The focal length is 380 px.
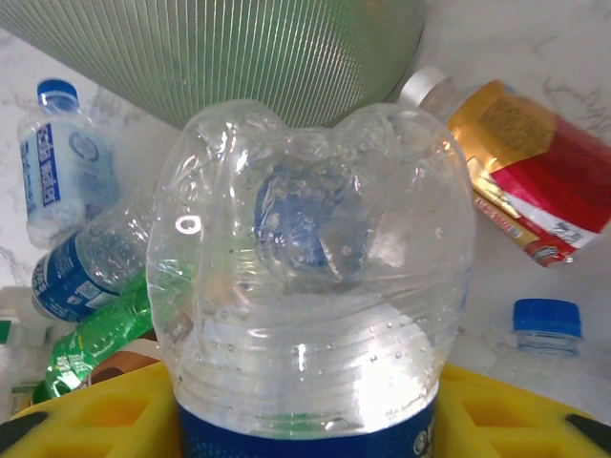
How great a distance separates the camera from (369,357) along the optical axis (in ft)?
0.20

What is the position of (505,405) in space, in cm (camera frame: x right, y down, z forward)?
(3.7, 3.3, 7.0)

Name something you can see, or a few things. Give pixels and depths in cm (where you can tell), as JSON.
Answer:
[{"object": "clear bottle", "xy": [309, 278]}, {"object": "green bottle", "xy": [90, 348], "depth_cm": 24.5}, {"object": "red-labelled bottle", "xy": [520, 176], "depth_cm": 18.1}, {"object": "bin", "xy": [239, 57], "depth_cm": 16.3}]

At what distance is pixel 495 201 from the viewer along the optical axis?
194 mm

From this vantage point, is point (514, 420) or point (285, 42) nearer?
point (514, 420)

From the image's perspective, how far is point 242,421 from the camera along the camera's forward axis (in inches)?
2.21

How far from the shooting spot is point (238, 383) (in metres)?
0.06

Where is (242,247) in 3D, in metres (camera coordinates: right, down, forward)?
(-0.013, 0.003, 0.077)

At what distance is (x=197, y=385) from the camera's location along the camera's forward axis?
0.06 meters

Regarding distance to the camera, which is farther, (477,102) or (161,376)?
(477,102)

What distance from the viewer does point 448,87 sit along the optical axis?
0.22 metres

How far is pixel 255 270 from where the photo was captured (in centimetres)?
7.4

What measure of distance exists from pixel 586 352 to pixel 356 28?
0.21 metres

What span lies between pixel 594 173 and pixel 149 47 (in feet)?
0.66

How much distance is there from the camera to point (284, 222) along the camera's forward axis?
0.08 meters

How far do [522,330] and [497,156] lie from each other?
0.298 ft

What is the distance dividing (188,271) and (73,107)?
0.36 meters

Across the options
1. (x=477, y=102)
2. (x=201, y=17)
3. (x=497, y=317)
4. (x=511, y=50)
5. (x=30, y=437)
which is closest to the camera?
(x=30, y=437)
